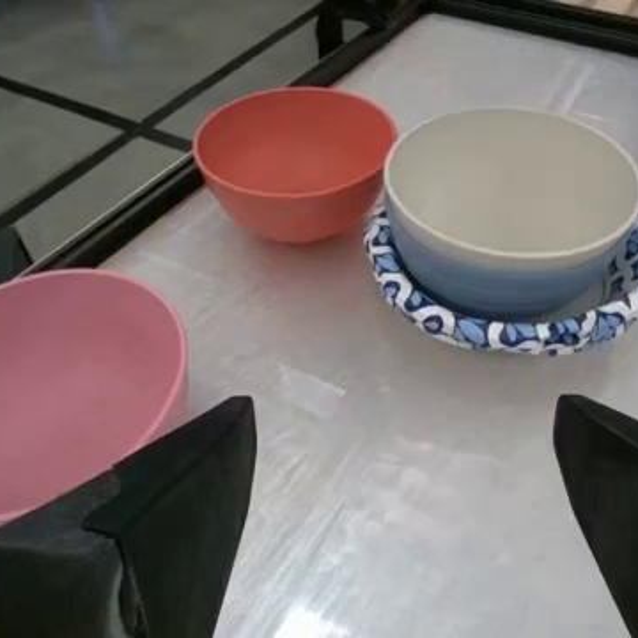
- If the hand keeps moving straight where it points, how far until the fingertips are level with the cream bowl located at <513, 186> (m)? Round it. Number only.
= 0.31
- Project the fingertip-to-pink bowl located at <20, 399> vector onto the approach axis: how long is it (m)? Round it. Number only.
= 0.20
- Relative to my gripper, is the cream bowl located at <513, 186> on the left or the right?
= right
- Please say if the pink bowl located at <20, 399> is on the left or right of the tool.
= left
